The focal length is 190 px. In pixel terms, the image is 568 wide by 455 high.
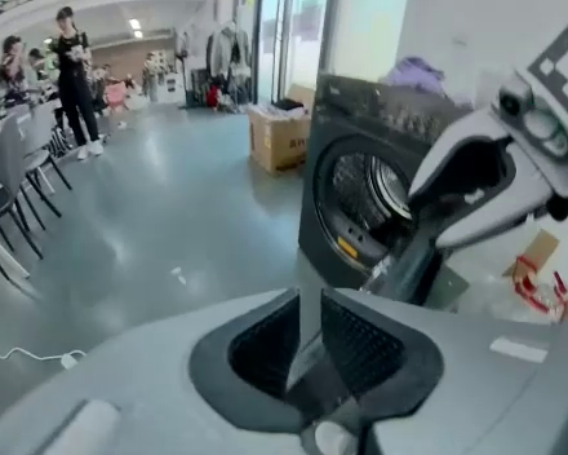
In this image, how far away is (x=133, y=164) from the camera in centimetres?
170.6

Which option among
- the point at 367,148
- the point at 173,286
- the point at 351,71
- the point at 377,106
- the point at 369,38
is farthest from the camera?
the point at 351,71

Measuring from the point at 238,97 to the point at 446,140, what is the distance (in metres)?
3.608

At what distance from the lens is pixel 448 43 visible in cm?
55.3

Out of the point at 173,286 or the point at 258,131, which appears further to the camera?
the point at 258,131

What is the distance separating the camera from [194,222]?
120.9cm

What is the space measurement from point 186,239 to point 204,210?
0.267 m

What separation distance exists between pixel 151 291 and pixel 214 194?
2.594 ft

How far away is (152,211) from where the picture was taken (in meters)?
1.257

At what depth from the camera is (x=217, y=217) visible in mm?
1247

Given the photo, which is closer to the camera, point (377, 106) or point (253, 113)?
point (377, 106)

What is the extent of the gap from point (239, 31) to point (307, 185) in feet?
10.608

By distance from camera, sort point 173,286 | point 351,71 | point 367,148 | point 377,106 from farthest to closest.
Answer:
1. point 351,71
2. point 173,286
3. point 367,148
4. point 377,106

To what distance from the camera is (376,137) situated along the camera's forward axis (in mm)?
444

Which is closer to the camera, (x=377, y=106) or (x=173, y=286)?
(x=377, y=106)

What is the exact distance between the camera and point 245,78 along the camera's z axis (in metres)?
2.730

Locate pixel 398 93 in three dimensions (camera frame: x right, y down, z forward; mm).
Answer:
(262, -305, 337)

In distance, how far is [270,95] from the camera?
2.626m

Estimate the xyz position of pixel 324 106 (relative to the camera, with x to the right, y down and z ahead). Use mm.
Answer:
(128, -397, 555)

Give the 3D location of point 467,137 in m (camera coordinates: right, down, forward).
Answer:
(0.153, -0.070, 0.109)

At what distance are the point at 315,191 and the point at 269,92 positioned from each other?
108.37 inches

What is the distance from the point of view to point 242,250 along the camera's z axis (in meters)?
1.082

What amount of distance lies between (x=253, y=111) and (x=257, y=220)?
0.965 metres
